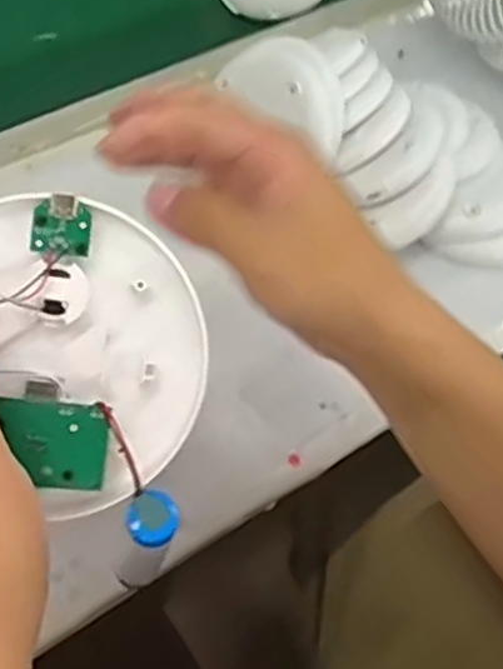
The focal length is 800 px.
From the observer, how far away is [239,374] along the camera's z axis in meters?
0.491

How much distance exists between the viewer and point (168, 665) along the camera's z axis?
0.812 meters

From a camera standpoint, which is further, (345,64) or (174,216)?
(345,64)

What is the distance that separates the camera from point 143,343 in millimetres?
285

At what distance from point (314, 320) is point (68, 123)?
386 mm

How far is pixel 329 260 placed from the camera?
1.038ft

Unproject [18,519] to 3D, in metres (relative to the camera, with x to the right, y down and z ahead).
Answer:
(-0.066, 0.053, 0.228)

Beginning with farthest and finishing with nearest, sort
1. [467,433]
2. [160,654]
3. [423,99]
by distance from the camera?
[160,654]
[423,99]
[467,433]

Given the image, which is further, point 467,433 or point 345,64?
point 345,64

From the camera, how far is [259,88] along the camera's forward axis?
20.36 inches

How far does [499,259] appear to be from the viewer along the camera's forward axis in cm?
55.7

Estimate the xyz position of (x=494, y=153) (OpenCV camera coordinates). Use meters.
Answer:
(0.173, -0.129, 0.576)

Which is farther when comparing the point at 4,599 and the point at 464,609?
the point at 464,609

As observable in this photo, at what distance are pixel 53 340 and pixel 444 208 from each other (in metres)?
0.341

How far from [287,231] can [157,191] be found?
54mm

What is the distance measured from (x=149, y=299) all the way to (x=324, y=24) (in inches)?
20.36

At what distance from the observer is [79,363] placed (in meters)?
0.282

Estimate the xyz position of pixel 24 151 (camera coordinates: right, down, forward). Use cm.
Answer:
(-17.1, -13.8, 59.2)

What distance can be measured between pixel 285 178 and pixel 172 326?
0.078 meters

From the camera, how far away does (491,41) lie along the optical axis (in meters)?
0.659

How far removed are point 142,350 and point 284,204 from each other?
81mm

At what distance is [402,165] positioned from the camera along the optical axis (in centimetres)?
52.1

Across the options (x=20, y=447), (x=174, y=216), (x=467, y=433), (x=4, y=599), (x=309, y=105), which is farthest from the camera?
(x=309, y=105)
